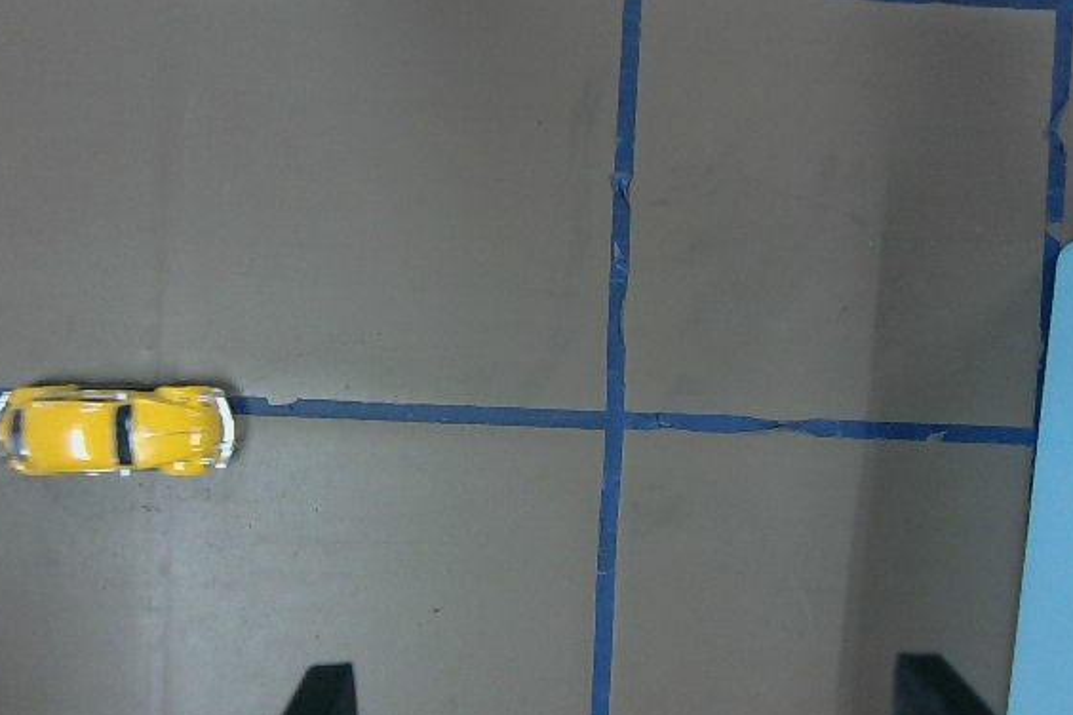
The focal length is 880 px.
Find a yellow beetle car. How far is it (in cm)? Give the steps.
Location: (69, 428)
Edge pixels: (114, 390), (114, 472)
Size in pixels = 472 - 390 = 82 px
Actual size ≈ 4.3 cm
Depth = focal length · actual size / size in pixels = 880 · 4.3 / 82 = 46.1 cm
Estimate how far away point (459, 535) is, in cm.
49.0
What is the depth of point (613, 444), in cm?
48.9
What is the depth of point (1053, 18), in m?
0.481
